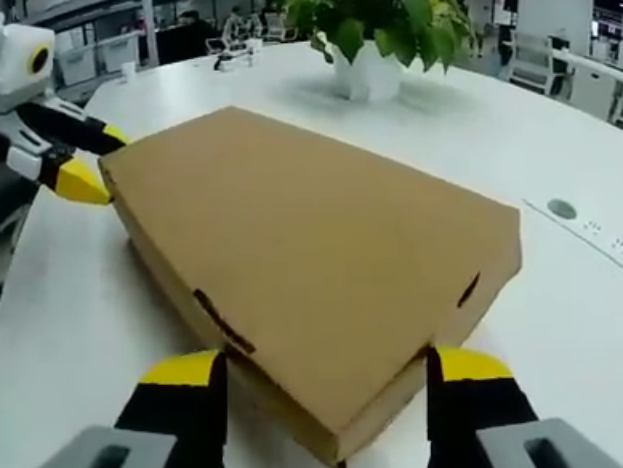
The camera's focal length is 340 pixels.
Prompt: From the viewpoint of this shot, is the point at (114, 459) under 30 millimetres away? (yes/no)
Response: No

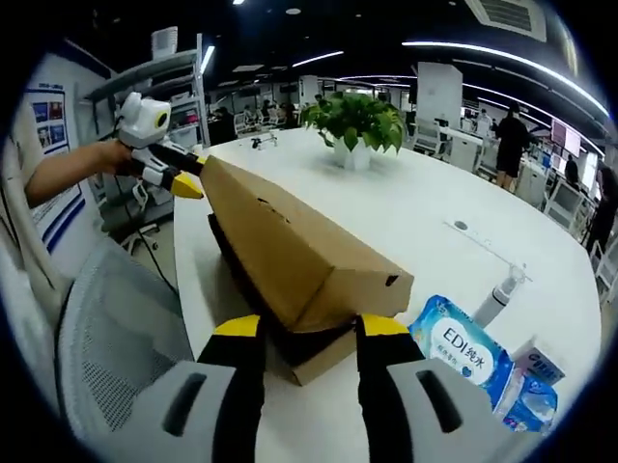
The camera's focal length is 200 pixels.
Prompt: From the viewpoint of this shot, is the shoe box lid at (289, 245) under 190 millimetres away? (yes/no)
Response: Yes

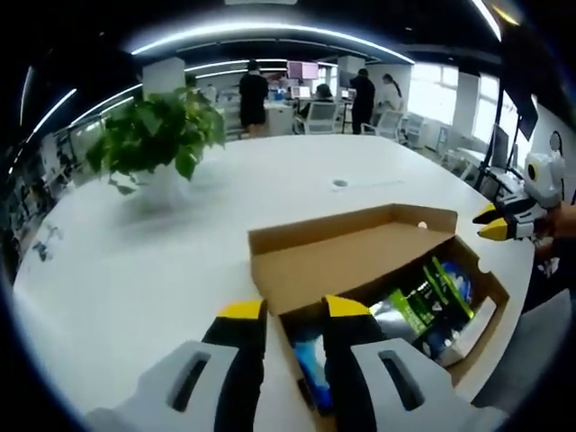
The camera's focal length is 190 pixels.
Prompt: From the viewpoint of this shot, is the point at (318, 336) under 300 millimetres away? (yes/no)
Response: Yes

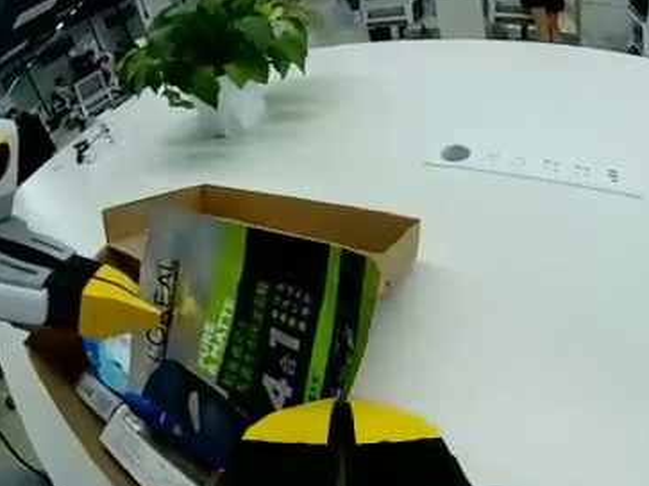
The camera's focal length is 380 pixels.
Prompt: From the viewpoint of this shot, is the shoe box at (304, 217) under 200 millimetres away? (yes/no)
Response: No

